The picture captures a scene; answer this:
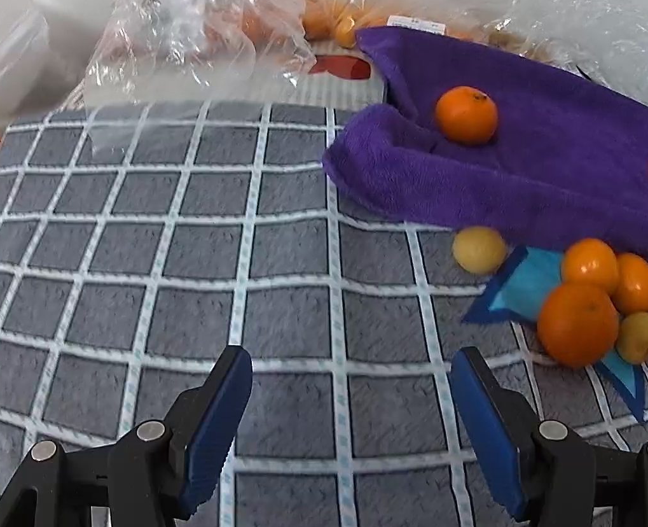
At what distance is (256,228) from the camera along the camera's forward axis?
192 mm

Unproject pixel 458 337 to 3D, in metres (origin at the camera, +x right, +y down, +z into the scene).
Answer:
(0.059, 0.033, 0.162)

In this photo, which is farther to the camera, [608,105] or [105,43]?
[608,105]

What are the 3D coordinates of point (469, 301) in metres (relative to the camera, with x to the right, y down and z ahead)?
(0.068, 0.018, 0.174)

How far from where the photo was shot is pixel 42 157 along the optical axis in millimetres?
209

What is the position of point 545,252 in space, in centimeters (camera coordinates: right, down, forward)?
(12.4, -0.6, 19.5)

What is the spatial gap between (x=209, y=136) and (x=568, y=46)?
14.77 inches

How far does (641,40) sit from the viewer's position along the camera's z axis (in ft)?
0.956

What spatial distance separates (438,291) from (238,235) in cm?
10.0

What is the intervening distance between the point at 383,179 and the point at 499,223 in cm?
6.5

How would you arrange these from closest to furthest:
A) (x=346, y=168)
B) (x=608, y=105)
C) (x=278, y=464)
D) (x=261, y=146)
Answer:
(x=278, y=464), (x=346, y=168), (x=261, y=146), (x=608, y=105)

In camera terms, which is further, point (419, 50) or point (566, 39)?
point (566, 39)

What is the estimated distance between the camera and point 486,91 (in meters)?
0.297

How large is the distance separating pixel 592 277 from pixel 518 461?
13.6cm

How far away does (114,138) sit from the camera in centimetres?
22.1

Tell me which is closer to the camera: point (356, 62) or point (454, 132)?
point (454, 132)

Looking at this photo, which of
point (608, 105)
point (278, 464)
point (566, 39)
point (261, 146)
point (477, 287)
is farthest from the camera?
point (566, 39)

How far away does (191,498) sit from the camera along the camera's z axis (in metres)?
0.064

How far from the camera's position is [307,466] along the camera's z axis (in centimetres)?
12.6

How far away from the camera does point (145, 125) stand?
0.228 m

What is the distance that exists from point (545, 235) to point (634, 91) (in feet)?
1.231

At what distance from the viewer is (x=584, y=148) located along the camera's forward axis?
0.262 metres

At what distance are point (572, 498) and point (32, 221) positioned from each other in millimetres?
264
